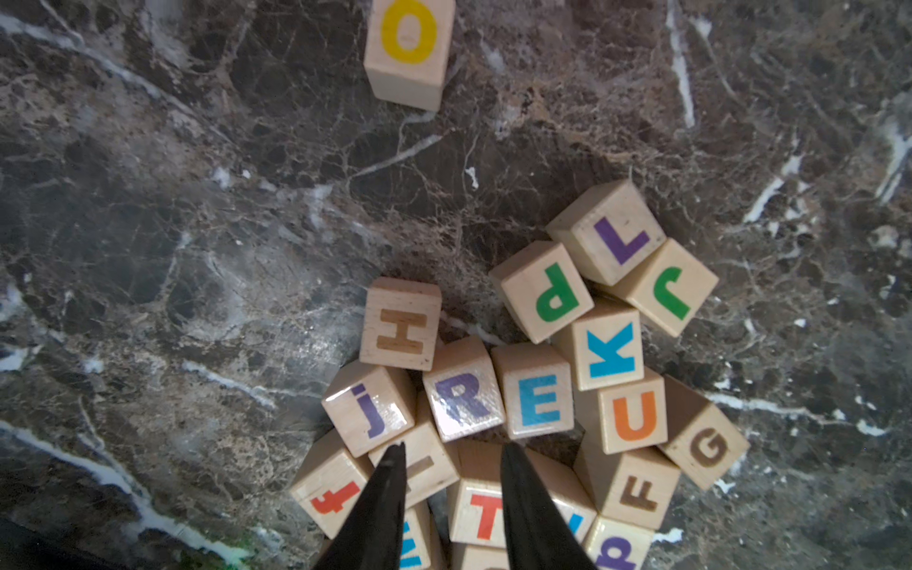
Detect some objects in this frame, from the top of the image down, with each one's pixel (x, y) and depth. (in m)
wooden letter block: [408, 42]; 0.116 m
wooden letter block: [610, 229]; 0.128 m
wooden letter block: [540, 286]; 0.129 m
wooden letter block: [669, 287]; 0.133 m
wooden letter block: [402, 317]; 0.127 m
wooden letter block: [603, 347]; 0.135 m
wooden letter block: [535, 383]; 0.135 m
wooden letter block: [461, 388]; 0.132 m
wooden letter block: [369, 405]; 0.131 m
wooden letter block: [629, 416]; 0.139 m
wooden letter block: [702, 441]; 0.143 m
wooden letter block: [432, 466]; 0.136 m
wooden letter block: [329, 481]; 0.133 m
wooden letter block: [637, 487]; 0.143 m
wooden letter block: [475, 503]; 0.139 m
wooden letter block: [610, 544]; 0.146 m
wooden letter block: [416, 549]; 0.140 m

